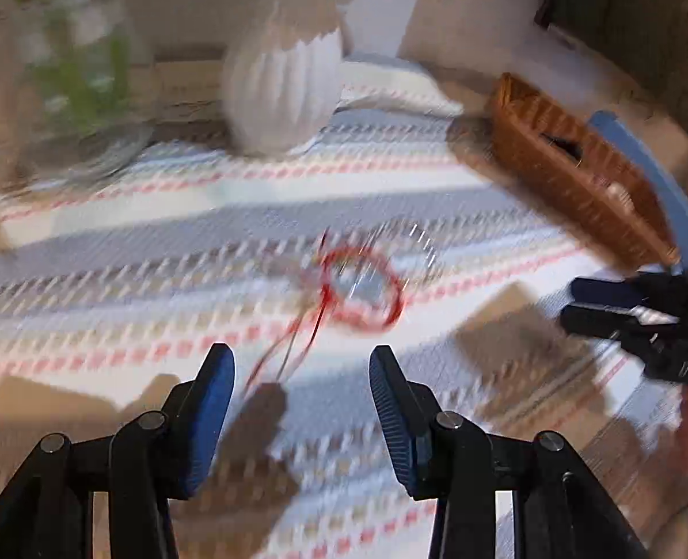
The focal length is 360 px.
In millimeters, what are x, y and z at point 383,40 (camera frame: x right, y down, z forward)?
(54, -276, 344)

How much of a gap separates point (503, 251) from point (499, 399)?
0.423ft

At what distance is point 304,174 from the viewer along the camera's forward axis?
0.268m

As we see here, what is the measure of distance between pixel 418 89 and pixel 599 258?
11.07 inches

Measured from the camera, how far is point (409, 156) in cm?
31.5

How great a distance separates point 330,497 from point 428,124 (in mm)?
360

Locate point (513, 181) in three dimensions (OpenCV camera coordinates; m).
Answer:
(0.188, -0.104, 0.345)

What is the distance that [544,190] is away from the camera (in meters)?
0.336

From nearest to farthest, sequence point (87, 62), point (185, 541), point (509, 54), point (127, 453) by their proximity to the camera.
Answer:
point (127, 453) < point (185, 541) < point (87, 62) < point (509, 54)

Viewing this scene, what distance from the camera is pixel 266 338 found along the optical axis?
0.624 feet

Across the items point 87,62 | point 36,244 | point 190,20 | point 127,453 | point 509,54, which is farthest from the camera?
point 509,54

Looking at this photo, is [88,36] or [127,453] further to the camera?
[88,36]

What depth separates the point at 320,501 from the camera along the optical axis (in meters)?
0.151

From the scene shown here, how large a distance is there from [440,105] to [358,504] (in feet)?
1.312

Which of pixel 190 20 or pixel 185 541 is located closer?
pixel 185 541

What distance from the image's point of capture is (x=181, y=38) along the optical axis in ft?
0.851

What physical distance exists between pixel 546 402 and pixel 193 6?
445mm

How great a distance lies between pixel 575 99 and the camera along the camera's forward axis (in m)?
0.522

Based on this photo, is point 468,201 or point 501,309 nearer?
point 501,309

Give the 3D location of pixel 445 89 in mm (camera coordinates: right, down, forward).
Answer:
(131, -230, 380)

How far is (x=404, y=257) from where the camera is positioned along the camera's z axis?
0.247 m

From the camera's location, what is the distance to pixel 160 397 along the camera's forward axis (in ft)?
0.514

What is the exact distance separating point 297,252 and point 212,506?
0.522ft
